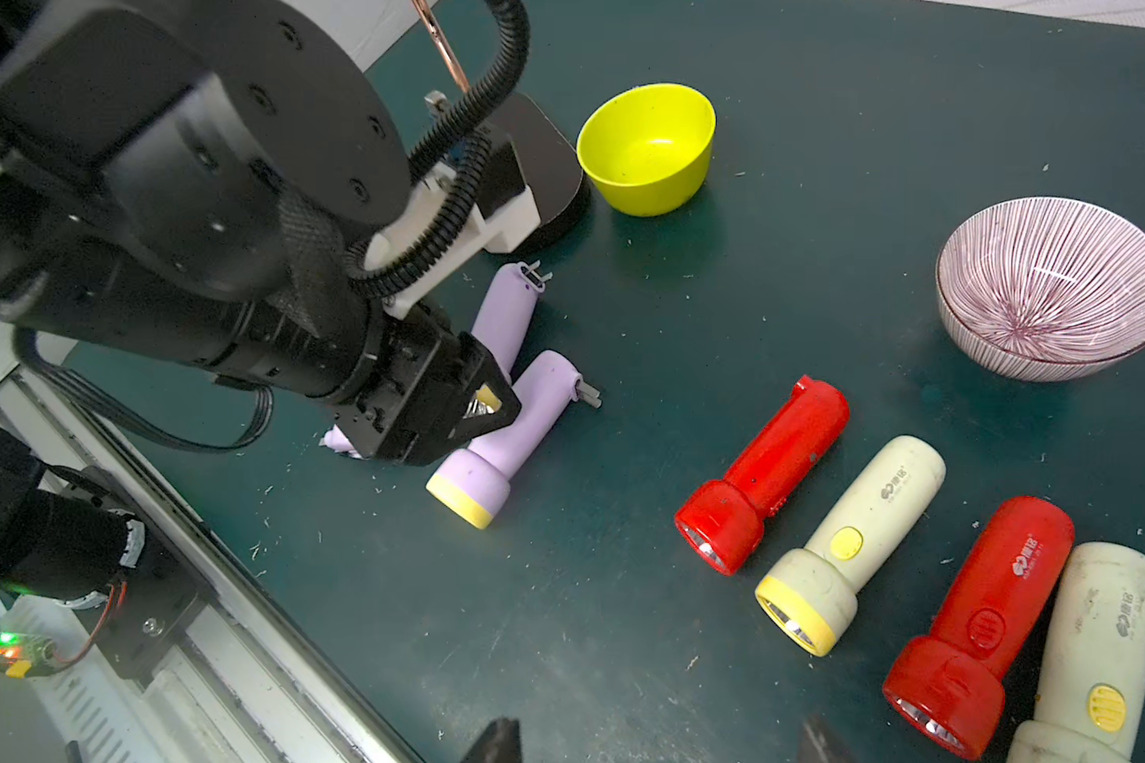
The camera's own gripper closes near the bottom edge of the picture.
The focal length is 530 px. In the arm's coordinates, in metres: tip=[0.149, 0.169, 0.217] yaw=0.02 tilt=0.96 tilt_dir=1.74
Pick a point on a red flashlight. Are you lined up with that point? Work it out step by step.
Red flashlight: pixel (975, 626)
Spot straight below the gripper: (730, 748)
Error right in the image: about 0.118 m
Error up in the image: about 0.048 m
Image right, in the arm's axes = (cos(yaw), sin(yaw)) = (cos(0.02), sin(0.02)) = (1.000, 0.020)
Image up, in the arm's axes = (-sin(yaw), cos(yaw)) = (-0.020, 1.000)
Move = error right * image right + error up * image up = 0.118 * (1.000, 0.020) + 0.048 * (-0.020, 1.000) = (0.117, 0.050) m
Goal = tip + move = (0.149, 0.169) + (0.117, 0.050) = (0.266, 0.219) m
Distance to move = sqrt(0.117^2 + 0.050^2) = 0.127 m
Lined up (within 0.02 m)? 0.127 >= 0.02, so no
